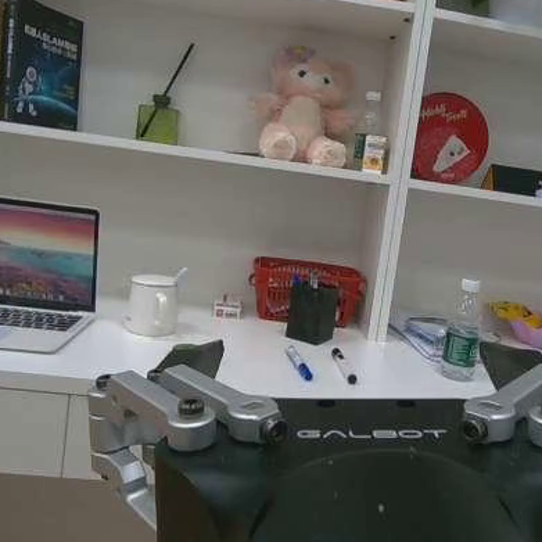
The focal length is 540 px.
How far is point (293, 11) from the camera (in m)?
1.122
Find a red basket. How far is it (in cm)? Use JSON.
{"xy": [273, 291], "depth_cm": 113.1}
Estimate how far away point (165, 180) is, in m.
1.248
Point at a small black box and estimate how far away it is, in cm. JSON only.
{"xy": [312, 313], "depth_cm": 101.6}
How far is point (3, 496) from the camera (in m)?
0.850
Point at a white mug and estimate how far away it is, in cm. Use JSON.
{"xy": [150, 304], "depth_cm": 92.6}
